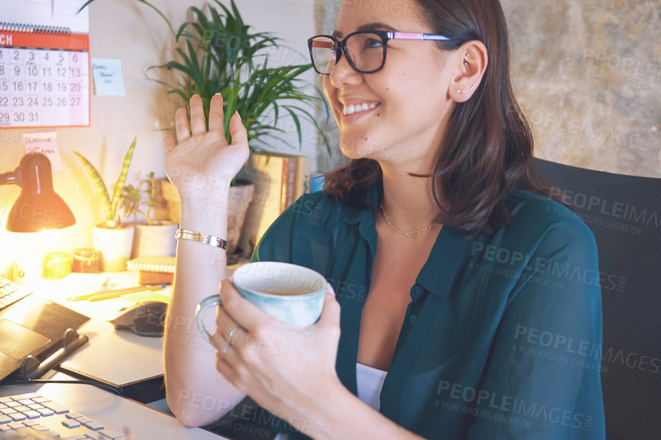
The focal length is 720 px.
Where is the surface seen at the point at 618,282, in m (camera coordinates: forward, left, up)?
(1.29, -0.49, -0.11)

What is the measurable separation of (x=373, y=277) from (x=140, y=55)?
1204 millimetres

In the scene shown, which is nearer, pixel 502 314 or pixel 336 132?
pixel 502 314

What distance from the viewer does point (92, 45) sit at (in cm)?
200

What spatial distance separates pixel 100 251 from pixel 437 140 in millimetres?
1110

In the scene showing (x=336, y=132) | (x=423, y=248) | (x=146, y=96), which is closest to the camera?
(x=423, y=248)

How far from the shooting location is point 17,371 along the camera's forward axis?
1139 mm

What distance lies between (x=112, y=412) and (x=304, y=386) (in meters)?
0.37

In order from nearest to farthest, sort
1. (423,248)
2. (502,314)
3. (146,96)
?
(502,314) → (423,248) → (146,96)

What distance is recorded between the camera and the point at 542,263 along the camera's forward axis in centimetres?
110

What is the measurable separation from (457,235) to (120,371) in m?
0.63

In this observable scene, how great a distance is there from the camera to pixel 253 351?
2.69ft

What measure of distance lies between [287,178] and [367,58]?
1.08 meters

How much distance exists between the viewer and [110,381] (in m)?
1.20

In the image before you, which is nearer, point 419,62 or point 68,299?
point 419,62

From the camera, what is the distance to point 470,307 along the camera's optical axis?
45.8 inches

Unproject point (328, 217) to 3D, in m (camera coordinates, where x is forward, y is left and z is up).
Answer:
(1.40, 0.01, 0.00)

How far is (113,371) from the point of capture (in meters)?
1.25

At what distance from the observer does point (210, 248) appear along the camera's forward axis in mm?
1210

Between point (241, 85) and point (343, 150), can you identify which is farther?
point (241, 85)

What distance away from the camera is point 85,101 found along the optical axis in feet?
6.54

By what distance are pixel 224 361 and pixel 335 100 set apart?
604 millimetres

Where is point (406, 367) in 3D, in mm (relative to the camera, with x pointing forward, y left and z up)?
(1163, -117, -232)
